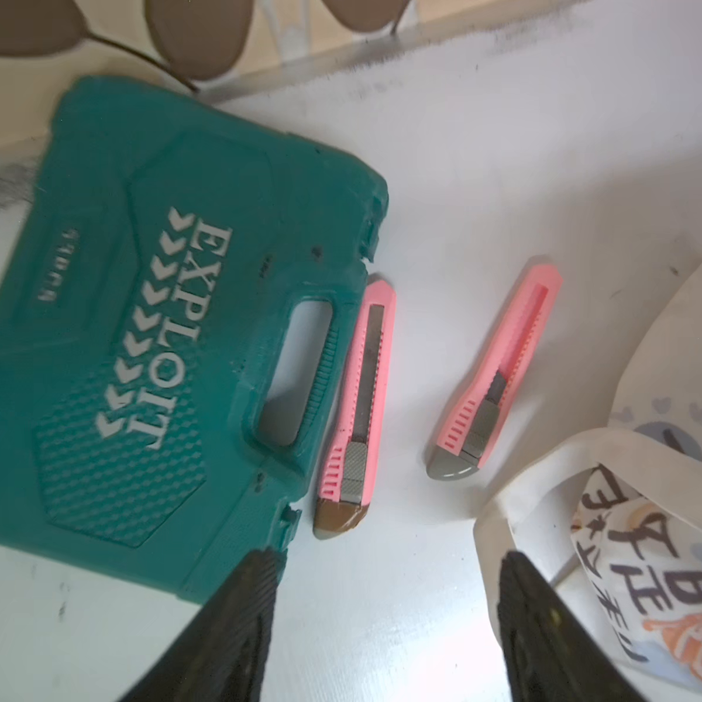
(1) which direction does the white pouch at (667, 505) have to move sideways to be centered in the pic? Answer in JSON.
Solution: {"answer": "left"}
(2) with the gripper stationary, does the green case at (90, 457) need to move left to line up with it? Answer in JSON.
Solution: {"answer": false}
